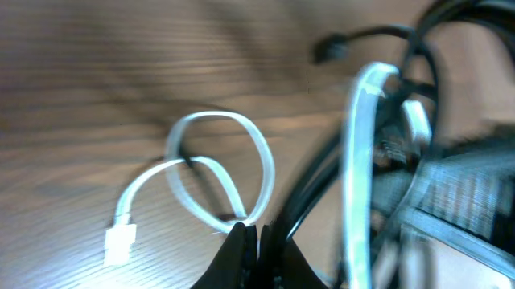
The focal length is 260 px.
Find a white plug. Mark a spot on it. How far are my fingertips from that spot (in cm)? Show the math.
Where the fingertips would meet: pixel (256, 237), depth ≈ 9.5 cm
White plug: pixel (121, 234), depth ≈ 19.1 cm
Forward = object depth - fingertip depth = 19.1 - 9.5 = 9.6 cm
Right of the fingertips ≈ -10.1 cm
Down from the fingertips ≈ 3.2 cm
Total distance = √(forward² + right² + down²) = √(9.6² + (-10.1)² + 3.2²) = 14.3 cm
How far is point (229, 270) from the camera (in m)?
0.062
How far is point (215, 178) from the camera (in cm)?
23.8
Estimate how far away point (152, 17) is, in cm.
22.1
